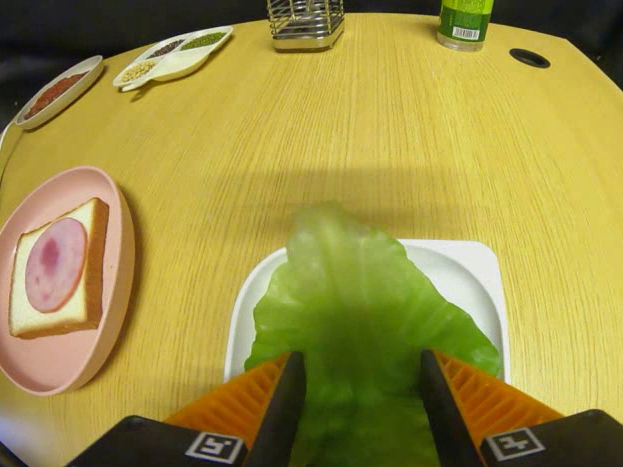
Operator: Please give distance of the spot at x=198, y=370 from the light wood table at x=367, y=136.
1. 0.447 meters
2. 1.942 meters
3. 0.932 meters
4. 0.214 meters
Robot: 4. 0.214 meters
Operator: Please give distance of the spot at x=408, y=75 from the spot at x=147, y=91.
1. 0.203 meters
2. 0.547 meters
3. 0.124 meters
4. 0.333 meters
Robot: 4. 0.333 meters
Operator: Please give distance of the spot at x=159, y=216 from the spot at x=169, y=44.
1. 0.418 meters
2. 0.275 meters
Robot: 1. 0.418 meters
Operator: Please give distance of the spot at x=261, y=342 from the spot at x=592, y=403.
1. 0.385 meters
2. 0.808 meters
3. 0.183 meters
Robot: 3. 0.183 meters
Operator: What's the camera depth reading for the light wood table at x=367, y=136?
1. 0.152 meters
2. 0.237 meters
Robot: 2. 0.237 meters
Operator: Work out how far the spot at x=198, y=370 is from the camera's viewpoint.
1. 0.158 meters
2. 0.255 meters
Robot: 1. 0.158 meters
